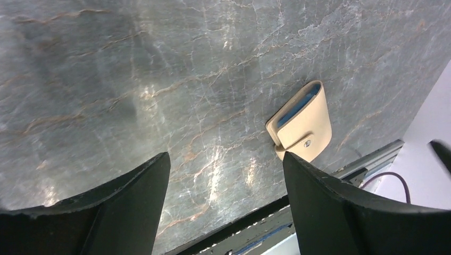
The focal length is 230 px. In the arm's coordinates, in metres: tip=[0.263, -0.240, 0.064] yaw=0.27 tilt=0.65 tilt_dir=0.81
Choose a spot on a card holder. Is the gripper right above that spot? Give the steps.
Card holder: pixel (301, 135)
Spot straight below the gripper: (188, 119)
Offset right in the image: about 0.126 m
Offset up in the image: about -0.051 m
Image right, in the arm's axes = (cos(yaw), sin(yaw)) = (cos(0.27), sin(0.27)) = (0.964, 0.267)
Image up, in the arm's axes = (-sin(yaw), cos(yaw)) = (-0.267, 0.964)
Move = offset right * image right + offset up * image up = 0.126 * (0.964, 0.267) + (-0.051) * (-0.267, 0.964) = (0.135, -0.016) m
Target = tip + move = (0.263, -0.240) + (0.135, -0.016) = (0.398, -0.256) m
Distance to move = sqrt(0.135^2 + (-0.016)^2) = 0.136 m
Lined up (within 0.02 m)? 0.136 >= 0.02, so no
